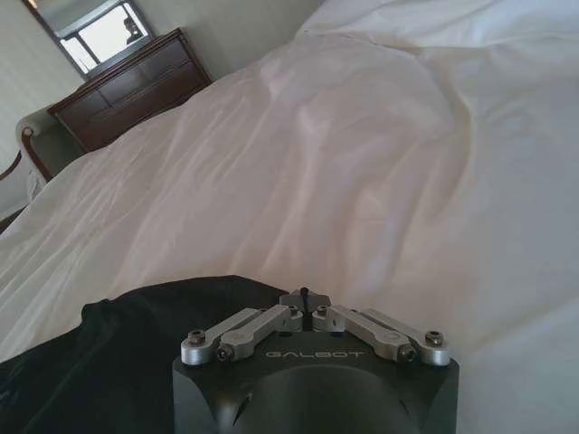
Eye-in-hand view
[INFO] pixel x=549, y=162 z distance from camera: 9.6 in.
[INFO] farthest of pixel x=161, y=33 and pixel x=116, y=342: Pixel x=161, y=33.
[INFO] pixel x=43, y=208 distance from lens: 40.4 in.
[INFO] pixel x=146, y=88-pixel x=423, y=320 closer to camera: Pixel x=423, y=320.
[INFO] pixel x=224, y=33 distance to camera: 117.6 in.
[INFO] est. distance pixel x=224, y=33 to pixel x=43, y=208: 98.6 in.
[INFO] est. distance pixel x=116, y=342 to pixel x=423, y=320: 9.9 in.
